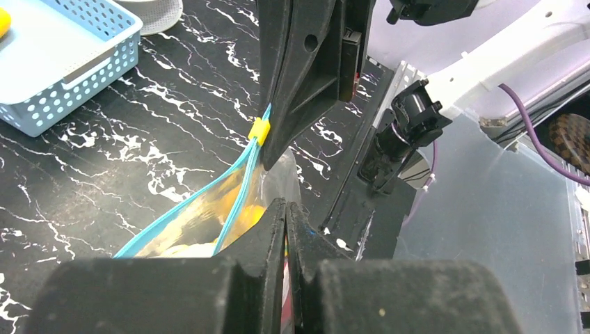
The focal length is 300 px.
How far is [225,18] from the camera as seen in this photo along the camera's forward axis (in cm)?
61.4

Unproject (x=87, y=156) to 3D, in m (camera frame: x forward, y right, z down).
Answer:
(0.395, -0.268, -0.017)

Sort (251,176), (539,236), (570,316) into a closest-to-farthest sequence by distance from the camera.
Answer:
(251,176) < (570,316) < (539,236)

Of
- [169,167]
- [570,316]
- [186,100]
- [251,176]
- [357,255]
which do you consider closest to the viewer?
[251,176]

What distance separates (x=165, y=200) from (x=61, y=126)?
17.4 cm

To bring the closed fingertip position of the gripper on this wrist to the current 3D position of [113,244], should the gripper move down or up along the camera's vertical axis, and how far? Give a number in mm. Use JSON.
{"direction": "down", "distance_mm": 72}

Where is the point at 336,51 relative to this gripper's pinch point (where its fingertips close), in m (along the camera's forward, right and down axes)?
(0.040, 0.032, -0.092)

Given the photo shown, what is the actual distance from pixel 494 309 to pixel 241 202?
0.505ft

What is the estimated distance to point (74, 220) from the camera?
355 mm

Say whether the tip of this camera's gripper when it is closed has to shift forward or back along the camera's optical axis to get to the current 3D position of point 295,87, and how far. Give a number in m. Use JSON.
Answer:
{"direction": "forward", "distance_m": 0.028}

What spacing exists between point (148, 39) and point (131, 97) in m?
0.13

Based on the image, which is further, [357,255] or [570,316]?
[570,316]

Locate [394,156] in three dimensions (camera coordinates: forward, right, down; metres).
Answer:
(0.544, 0.190, -0.025)

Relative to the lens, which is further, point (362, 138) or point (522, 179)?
point (522, 179)

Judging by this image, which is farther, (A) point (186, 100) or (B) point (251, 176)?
(A) point (186, 100)

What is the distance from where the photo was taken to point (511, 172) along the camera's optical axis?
68.8 centimetres

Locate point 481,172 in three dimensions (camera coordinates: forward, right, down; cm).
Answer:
(65.1, 41.8, 0.6)

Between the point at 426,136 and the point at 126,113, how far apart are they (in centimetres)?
45.7

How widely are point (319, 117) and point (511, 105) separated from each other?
0.70 m

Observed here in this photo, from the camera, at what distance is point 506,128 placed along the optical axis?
0.71m

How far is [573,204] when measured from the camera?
0.70 metres

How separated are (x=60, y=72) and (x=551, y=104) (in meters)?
0.87

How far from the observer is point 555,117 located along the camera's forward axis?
1081mm

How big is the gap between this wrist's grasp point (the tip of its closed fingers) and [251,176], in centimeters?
4.0

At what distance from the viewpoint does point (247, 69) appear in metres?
0.57

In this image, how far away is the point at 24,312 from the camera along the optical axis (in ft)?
0.99

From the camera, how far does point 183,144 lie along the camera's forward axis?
45.0 centimetres
